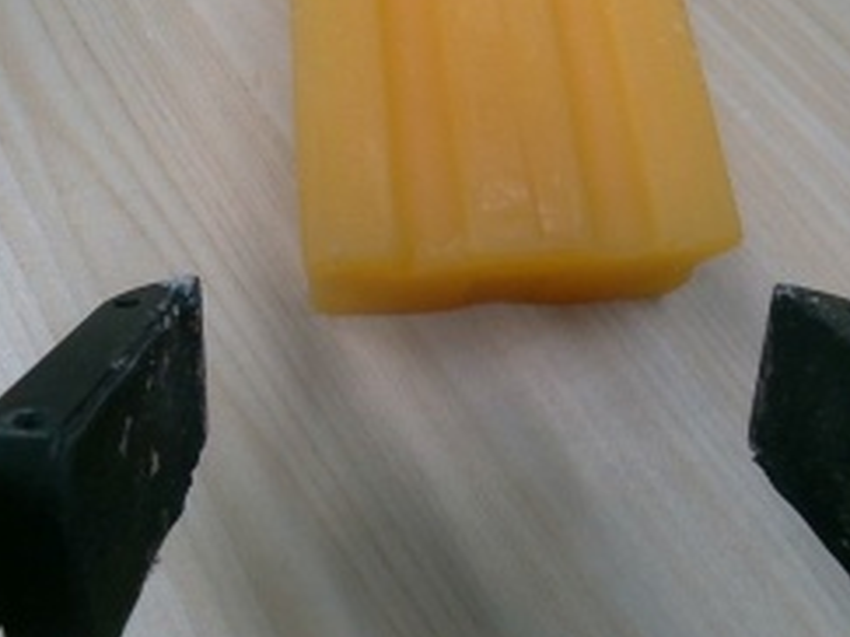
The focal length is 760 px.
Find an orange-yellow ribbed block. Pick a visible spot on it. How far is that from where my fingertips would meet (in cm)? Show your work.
Where the fingertips would meet: at (464, 324), depth ≈ 11.2 cm
Orange-yellow ribbed block: at (512, 162), depth ≈ 12.4 cm
Forward = object depth − fingertip depth = 12.4 − 11.2 = 1.2 cm
Right of the fingertips ≈ 0.9 cm
Down from the fingertips ≈ -2.5 cm
Straight-line distance = √(forward² + right² + down²) = √(1.2² + 0.9² + (-2.5)²) = 2.9 cm
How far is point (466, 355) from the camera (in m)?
0.15
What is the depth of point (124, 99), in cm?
15.7
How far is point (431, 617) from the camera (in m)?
0.13
